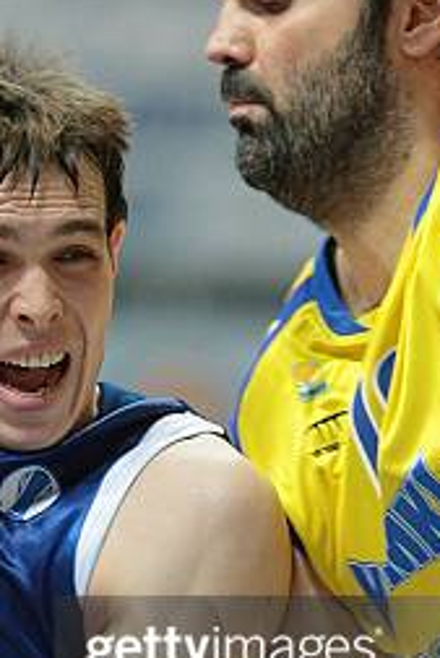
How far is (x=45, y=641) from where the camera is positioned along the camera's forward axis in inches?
308

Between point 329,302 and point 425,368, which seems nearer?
point 425,368

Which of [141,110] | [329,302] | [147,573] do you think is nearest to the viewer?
[147,573]

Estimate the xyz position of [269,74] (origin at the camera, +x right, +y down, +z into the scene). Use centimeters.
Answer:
(8, -41, 878)

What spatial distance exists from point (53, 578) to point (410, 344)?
0.62 metres

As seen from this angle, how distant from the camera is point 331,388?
8915mm

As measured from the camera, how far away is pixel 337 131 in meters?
8.75

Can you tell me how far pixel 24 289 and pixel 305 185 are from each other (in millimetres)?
1170

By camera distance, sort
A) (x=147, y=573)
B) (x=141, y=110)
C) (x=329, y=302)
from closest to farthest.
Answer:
1. (x=147, y=573)
2. (x=329, y=302)
3. (x=141, y=110)

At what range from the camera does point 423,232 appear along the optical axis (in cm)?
793

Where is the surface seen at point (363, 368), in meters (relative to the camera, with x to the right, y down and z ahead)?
(0.22, 0.06, 8.47)

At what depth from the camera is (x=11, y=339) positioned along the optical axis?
25.6ft

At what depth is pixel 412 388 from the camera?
25.8ft

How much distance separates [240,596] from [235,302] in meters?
11.8

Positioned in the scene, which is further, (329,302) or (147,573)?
(329,302)

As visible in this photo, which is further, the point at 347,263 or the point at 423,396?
the point at 347,263

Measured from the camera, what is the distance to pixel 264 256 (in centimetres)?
1962

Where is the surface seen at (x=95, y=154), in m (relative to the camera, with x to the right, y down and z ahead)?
(-0.19, -0.26, 8.08)

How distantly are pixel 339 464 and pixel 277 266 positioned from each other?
36.2 feet

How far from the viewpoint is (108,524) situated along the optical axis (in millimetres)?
7746

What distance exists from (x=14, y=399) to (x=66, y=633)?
360 millimetres

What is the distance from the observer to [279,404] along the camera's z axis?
30.2ft

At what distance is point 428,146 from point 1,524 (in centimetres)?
135
